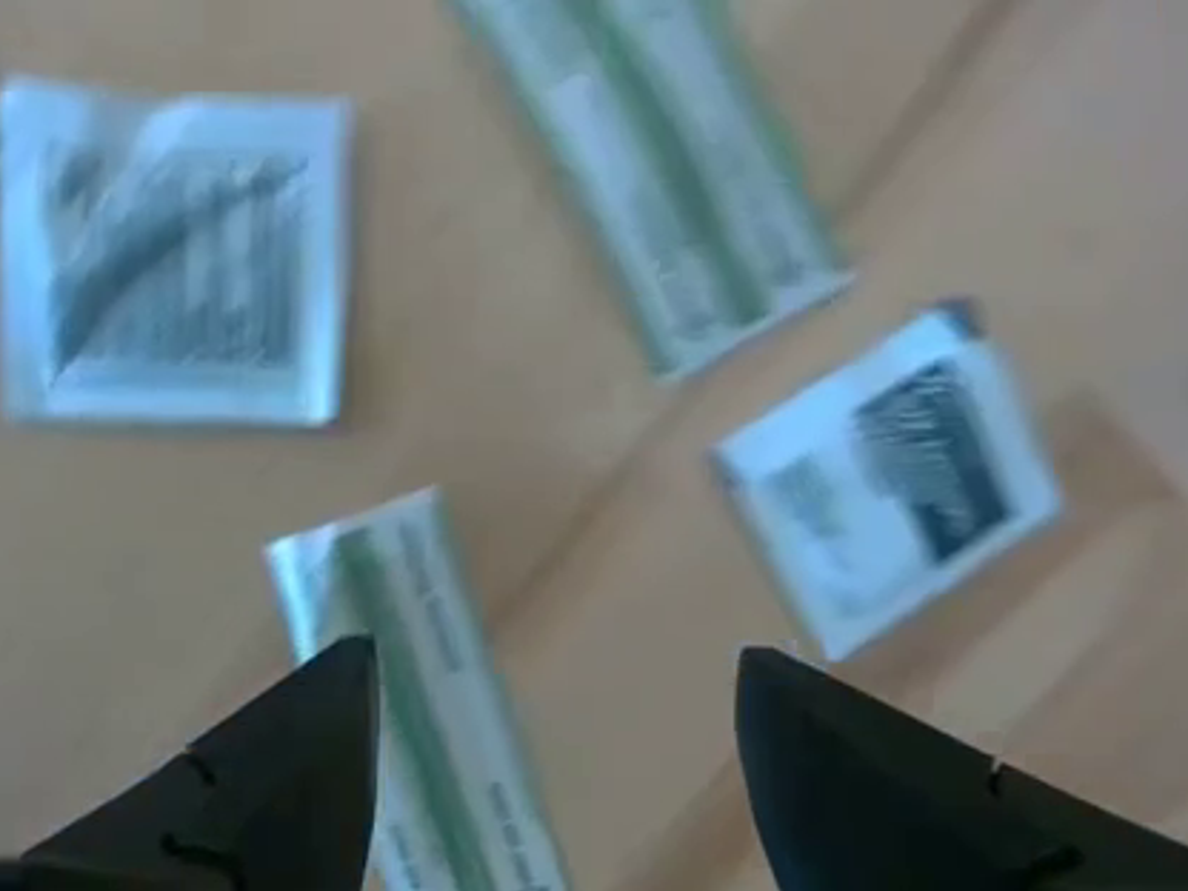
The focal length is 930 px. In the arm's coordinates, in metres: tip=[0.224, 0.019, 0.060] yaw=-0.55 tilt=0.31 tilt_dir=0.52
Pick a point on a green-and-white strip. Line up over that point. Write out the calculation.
Green-and-white strip: pixel (366, 572)
Going straight down, the gripper lands at: (489, 599)
Error right in the picture ≈ -0.023 m
Error up in the picture ≈ 0.006 m
Picture right, in the arm's axes = (cos(yaw), sin(yaw)) = (cos(-0.55), sin(-0.55)) = (0.853, -0.523)
Picture up, in the arm's axes = (-sin(yaw), cos(yaw)) = (0.523, 0.853)
Move = error right · picture right + error up · picture up = -0.023 · (0.853, -0.523) + 0.006 · (0.523, 0.853) = (-0.016, 0.017) m
New position = tip + move = (0.224, 0.019) + (-0.016, 0.017) = (0.208, 0.036) m
Length of the move = √((-0.016)² + 0.017²) = 0.023 m
Lined up to begin with (within 0.02 m)? 0.023 ≥ 0.02, so no
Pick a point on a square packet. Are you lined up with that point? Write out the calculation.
Square packet: pixel (886, 475)
Going straight down, the gripper lands at: (489, 599)
Error right in the picture ≈ 0.075 m
Error up in the picture ≈ 0.023 m
Picture right, in the arm's axes = (cos(yaw), sin(yaw)) = (cos(-0.55), sin(-0.55)) = (0.853, -0.523)
Picture up, in the arm's axes = (-sin(yaw), cos(yaw)) = (0.523, 0.853)
Move = error right · picture right + error up · picture up = 0.075 · (0.853, -0.523) + 0.023 · (0.523, 0.853) = (0.076, -0.020) m
New position = tip + move = (0.224, 0.019) + (0.076, -0.020) = (0.300, -0.001) m
Length of the move = √(0.076² + (-0.020)²) = 0.079 m
Lined up (within 0.02 m)? 0.079 ≥ 0.02, so no
